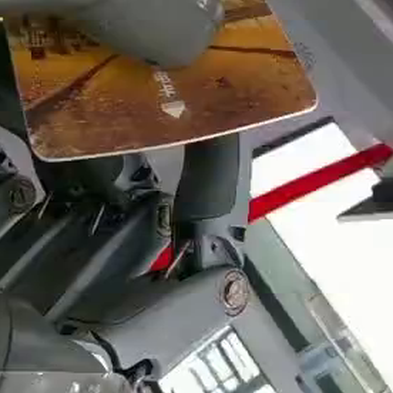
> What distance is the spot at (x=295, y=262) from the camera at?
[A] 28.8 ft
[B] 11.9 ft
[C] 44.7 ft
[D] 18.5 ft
[B]
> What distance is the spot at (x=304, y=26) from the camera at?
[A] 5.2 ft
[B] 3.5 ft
[A]
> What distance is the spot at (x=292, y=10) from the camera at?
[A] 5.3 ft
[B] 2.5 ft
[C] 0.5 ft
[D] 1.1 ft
[A]
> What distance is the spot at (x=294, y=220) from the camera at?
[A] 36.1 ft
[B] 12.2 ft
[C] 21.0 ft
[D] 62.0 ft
[B]
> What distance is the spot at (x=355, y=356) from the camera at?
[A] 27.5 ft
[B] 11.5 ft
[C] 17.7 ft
[B]
